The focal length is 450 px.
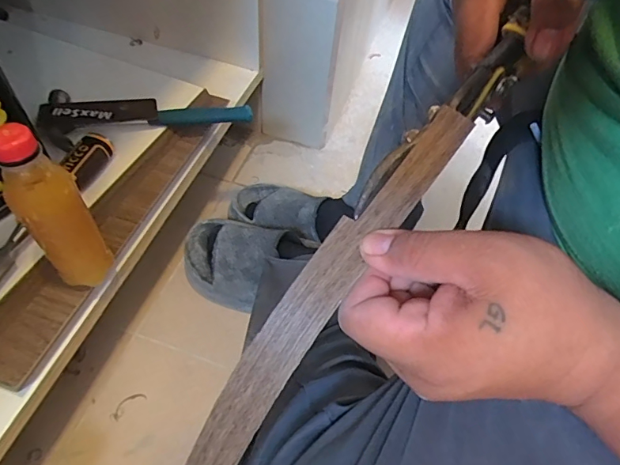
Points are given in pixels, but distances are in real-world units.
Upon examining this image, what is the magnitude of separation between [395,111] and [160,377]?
461mm

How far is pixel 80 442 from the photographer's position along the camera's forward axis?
0.511 meters

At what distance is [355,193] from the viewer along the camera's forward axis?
1.978 feet

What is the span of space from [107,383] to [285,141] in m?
0.499

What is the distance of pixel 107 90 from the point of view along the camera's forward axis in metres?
0.666

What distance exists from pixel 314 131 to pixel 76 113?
393 mm

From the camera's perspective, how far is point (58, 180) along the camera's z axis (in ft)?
1.166

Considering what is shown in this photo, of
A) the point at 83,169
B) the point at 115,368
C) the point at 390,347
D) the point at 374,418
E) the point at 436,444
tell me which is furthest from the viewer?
the point at 115,368

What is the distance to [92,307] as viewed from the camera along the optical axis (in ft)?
1.484

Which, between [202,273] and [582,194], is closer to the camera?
[582,194]

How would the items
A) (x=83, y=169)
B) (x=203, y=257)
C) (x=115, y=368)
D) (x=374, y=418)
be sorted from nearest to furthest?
1. (x=374, y=418)
2. (x=83, y=169)
3. (x=115, y=368)
4. (x=203, y=257)

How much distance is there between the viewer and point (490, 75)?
240mm

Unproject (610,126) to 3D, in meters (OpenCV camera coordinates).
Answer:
(0.159, -0.056, 0.236)

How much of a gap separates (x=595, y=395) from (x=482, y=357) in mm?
51

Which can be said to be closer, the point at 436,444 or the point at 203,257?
the point at 436,444

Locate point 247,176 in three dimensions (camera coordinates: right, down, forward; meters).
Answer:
(-0.109, -0.098, 0.781)

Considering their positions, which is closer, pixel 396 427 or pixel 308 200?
pixel 396 427

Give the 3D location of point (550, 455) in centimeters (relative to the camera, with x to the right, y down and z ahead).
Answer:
(11.0, 10.2, 20.5)

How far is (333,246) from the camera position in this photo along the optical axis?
226 millimetres

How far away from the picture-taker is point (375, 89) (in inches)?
36.92

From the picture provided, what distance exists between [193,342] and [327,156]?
0.411 m

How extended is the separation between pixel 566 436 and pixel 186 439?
437 mm

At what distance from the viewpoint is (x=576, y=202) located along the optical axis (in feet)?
0.863
